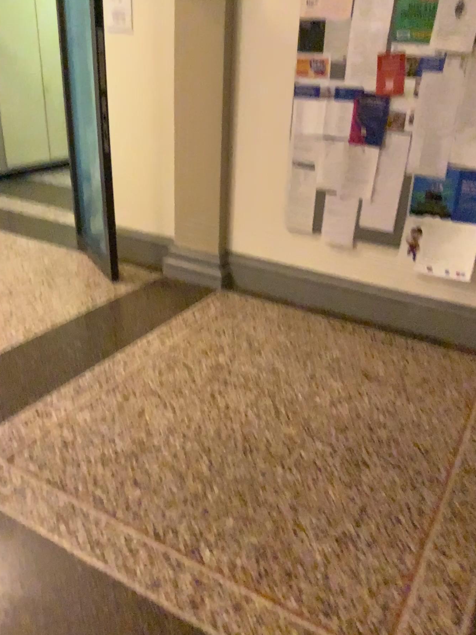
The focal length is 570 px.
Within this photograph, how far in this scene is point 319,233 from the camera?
139 inches

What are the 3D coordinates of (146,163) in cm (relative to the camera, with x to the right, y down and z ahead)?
(-65, -109, 402)

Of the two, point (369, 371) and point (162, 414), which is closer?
point (162, 414)

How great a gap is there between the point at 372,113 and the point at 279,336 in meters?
1.36

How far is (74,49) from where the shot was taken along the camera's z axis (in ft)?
13.1

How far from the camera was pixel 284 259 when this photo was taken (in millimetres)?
3704

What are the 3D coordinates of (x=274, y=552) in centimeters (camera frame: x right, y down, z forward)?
(12, 80, 193)

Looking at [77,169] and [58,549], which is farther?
[77,169]

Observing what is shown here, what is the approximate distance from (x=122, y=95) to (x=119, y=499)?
9.42ft

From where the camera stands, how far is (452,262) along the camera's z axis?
3129mm

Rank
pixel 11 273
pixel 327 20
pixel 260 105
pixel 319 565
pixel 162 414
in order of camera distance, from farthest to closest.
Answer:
pixel 11 273, pixel 260 105, pixel 327 20, pixel 162 414, pixel 319 565

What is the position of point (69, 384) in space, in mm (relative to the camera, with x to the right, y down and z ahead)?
(-842, 336, 2832)

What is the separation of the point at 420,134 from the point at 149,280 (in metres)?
2.09

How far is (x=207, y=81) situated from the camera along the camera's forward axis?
3471 millimetres

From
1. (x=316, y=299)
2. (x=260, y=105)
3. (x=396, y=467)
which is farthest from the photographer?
(x=316, y=299)

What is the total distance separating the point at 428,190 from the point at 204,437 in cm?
180

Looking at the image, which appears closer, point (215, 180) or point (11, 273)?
point (215, 180)

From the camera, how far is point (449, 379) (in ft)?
9.88

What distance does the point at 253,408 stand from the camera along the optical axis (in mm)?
2720

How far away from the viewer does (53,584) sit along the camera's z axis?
1.78 metres

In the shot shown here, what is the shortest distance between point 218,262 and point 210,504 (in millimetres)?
2078

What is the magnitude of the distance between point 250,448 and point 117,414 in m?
0.65

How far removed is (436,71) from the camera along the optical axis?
9.41ft
